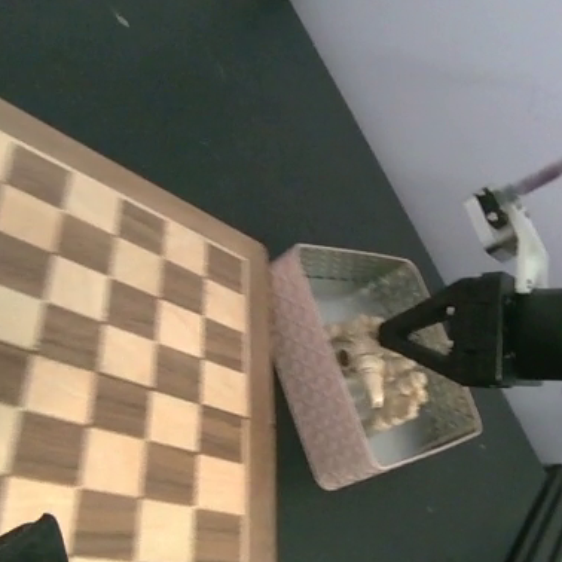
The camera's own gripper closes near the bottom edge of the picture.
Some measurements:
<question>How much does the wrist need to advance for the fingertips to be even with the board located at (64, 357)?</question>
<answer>about 0.174 metres</answer>
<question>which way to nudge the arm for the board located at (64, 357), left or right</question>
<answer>left</answer>
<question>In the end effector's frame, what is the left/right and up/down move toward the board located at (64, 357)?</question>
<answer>left: 0.130 metres / down: 0.047 metres</answer>
